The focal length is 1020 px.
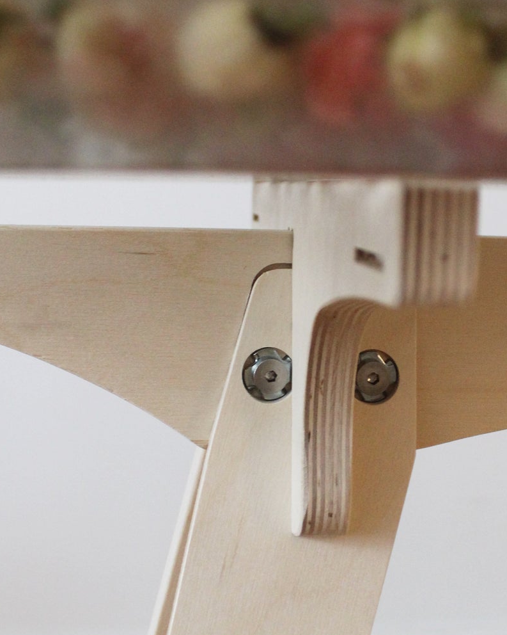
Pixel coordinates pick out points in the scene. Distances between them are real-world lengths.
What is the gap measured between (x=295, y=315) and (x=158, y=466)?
85 centimetres

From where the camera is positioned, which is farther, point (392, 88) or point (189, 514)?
point (189, 514)

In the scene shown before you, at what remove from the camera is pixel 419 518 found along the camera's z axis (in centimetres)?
130

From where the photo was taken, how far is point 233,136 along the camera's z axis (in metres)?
0.26

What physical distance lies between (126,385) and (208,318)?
0.17ft

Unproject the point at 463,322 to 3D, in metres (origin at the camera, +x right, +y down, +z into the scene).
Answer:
(0.10, 0.00, 0.48)

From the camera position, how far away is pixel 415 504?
1.30m

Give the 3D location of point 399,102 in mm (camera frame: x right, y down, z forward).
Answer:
(36, -53, 255)

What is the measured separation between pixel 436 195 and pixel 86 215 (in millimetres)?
928

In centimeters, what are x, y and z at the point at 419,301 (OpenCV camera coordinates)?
(5, -1, 33)

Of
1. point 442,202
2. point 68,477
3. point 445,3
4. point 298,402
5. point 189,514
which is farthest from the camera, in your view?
point 68,477

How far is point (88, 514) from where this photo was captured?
1278 millimetres

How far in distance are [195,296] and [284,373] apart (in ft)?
0.18

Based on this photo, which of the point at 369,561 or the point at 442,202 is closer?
the point at 442,202

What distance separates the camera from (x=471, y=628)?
1337mm

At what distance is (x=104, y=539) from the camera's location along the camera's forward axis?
1.28 meters

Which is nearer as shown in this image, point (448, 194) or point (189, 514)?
point (448, 194)

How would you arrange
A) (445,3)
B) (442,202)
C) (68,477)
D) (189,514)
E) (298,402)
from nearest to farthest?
1. (445,3)
2. (442,202)
3. (298,402)
4. (189,514)
5. (68,477)

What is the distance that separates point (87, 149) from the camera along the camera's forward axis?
0.26 m

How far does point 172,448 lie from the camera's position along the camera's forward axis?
1.27 metres

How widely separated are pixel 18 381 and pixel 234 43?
1.05m

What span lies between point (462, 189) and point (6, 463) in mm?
1034

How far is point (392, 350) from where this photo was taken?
48cm
